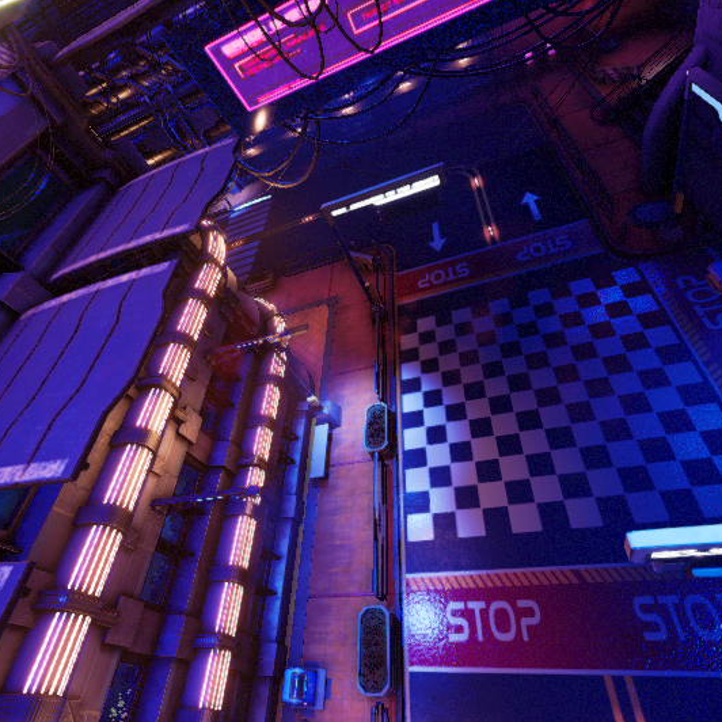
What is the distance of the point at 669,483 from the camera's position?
1420cm

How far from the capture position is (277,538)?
1702 centimetres

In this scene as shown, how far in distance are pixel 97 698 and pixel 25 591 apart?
6745 millimetres

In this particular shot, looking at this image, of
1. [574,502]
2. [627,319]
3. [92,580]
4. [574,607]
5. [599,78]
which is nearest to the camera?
[92,580]

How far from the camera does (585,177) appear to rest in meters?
24.3

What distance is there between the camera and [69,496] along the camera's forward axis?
9.22m

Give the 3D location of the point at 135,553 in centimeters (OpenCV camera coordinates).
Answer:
(-542, 457, 1047)

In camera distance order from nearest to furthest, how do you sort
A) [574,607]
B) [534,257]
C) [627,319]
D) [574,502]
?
[574,607]
[574,502]
[627,319]
[534,257]

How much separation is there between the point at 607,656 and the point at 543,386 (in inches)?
351

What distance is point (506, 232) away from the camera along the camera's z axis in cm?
2420

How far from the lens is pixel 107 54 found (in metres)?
15.0

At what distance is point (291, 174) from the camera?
40149 millimetres

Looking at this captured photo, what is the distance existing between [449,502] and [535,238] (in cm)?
1483

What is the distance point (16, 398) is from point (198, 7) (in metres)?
14.3

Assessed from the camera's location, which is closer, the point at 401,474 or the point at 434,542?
the point at 434,542

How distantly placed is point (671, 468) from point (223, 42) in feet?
65.8

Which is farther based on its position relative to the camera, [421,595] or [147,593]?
[421,595]

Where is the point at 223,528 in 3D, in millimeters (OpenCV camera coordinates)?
(-4253, 5120, 13476)

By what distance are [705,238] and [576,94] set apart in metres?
17.2

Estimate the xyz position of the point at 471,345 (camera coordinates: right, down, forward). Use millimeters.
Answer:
(5135, -776, 20393)

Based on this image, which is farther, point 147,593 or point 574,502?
point 574,502

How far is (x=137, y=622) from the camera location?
10047 mm

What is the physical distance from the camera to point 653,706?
37.7 feet
